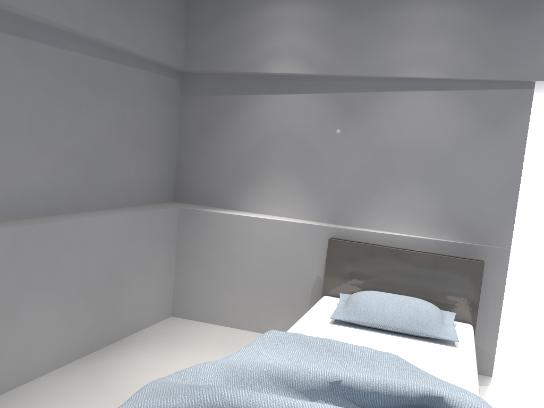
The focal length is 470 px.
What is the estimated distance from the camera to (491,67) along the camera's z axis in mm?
3079

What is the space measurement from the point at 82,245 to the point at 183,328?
113 centimetres

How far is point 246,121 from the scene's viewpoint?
379cm

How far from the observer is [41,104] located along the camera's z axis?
8.82ft

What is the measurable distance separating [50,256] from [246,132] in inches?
69.7

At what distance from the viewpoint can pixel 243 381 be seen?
186 centimetres

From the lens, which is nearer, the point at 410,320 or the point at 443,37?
the point at 410,320

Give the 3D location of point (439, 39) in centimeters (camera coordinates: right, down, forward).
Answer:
(113, -111, 317)

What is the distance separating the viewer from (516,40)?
3.02m

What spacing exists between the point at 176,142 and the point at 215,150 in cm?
37

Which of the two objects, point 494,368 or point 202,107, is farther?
point 202,107

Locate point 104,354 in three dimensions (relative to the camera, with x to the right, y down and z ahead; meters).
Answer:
(-1.09, 0.98, 3.08)

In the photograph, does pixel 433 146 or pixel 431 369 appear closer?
pixel 431 369

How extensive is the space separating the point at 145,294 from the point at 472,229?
2381 mm

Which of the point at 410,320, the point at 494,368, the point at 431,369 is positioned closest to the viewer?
the point at 431,369

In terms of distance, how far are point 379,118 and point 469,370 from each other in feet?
5.94

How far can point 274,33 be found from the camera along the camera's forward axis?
3.55 metres

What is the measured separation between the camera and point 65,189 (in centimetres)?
293

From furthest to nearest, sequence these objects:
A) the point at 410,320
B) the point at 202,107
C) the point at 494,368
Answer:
the point at 202,107, the point at 494,368, the point at 410,320

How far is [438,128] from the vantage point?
3262mm

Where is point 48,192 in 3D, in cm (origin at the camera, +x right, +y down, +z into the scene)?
(-133, -7, 281)

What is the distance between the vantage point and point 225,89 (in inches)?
151

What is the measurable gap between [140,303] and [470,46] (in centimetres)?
291
